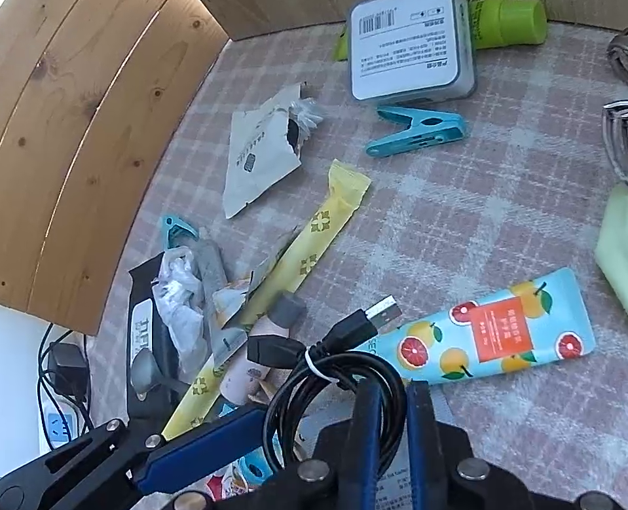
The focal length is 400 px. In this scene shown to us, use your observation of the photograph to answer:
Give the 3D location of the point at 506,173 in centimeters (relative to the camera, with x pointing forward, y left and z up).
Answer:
(17.0, -8.8, 4.0)

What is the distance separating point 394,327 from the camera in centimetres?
18.4

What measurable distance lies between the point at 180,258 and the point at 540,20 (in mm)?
273

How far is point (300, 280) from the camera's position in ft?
0.74

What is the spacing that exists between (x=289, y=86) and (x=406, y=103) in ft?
0.35

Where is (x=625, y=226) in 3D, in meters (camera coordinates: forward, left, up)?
(0.119, -0.116, 0.014)

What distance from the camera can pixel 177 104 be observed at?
1.298 feet

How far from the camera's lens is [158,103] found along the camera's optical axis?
385 mm

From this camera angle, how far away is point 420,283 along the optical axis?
183 millimetres

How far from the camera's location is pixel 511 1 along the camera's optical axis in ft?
0.55

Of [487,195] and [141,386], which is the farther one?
[141,386]

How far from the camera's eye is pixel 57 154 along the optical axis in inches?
13.44

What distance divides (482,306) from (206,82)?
373mm

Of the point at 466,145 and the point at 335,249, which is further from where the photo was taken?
the point at 335,249

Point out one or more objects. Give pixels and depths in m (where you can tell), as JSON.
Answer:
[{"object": "yellow sachet", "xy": [320, 237], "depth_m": 0.219}, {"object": "teal clip", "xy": [418, 132], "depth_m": 0.193}, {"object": "coiled black USB cable", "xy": [277, 414]}, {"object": "fruit-print tube", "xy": [497, 335], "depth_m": 0.144}, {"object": "white box", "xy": [408, 47], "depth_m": 0.188}]

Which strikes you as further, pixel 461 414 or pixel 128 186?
pixel 128 186

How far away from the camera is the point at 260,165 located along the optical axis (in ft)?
0.83

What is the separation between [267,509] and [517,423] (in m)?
0.12
